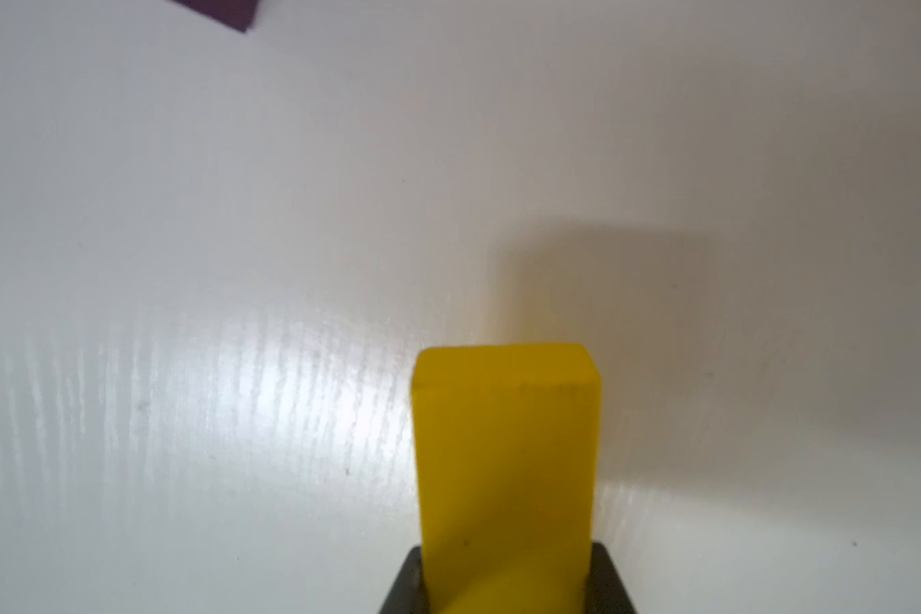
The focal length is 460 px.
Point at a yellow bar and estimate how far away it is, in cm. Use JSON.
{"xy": [497, 481], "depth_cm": 7.3}
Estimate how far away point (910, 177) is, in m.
0.093
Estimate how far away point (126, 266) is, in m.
0.099
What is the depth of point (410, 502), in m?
0.115
